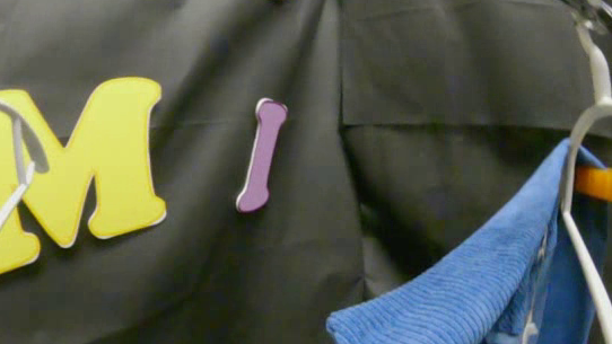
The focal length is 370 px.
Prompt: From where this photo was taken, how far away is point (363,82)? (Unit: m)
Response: Around 0.883 m.

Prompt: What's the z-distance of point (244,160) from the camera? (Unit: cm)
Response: Around 70.9 cm.

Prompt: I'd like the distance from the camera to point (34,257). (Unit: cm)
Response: Around 38.5 cm.

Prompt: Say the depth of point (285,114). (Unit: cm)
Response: Around 79.0 cm.

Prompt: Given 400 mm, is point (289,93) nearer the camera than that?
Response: No.

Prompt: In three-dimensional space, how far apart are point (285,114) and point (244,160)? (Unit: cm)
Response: Around 16.2 cm.

